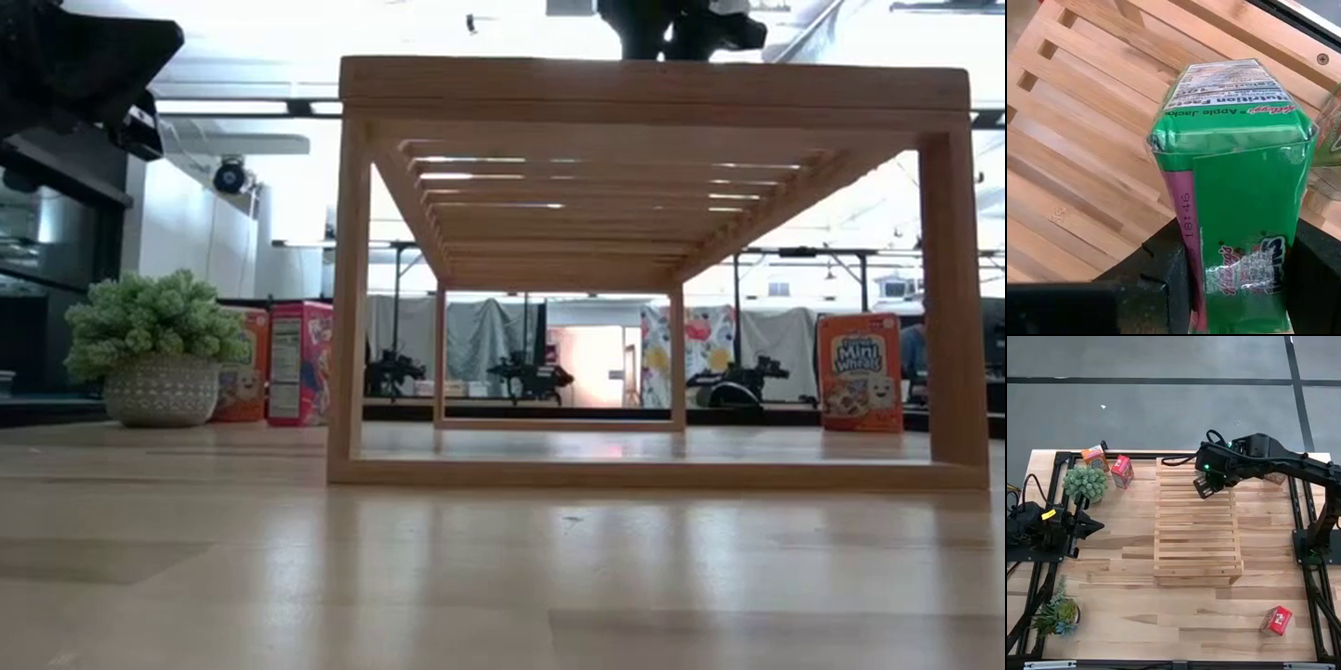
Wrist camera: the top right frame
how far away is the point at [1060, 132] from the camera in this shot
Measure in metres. 0.220 m or so.
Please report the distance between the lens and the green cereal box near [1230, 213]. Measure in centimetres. It's roughly 6.9 cm from the lens.
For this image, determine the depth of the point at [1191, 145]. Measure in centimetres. Looks like 6.3 cm.
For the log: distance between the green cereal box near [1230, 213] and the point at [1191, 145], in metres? I get 0.019 m.
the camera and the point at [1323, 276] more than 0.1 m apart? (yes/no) no
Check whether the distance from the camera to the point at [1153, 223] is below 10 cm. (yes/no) no
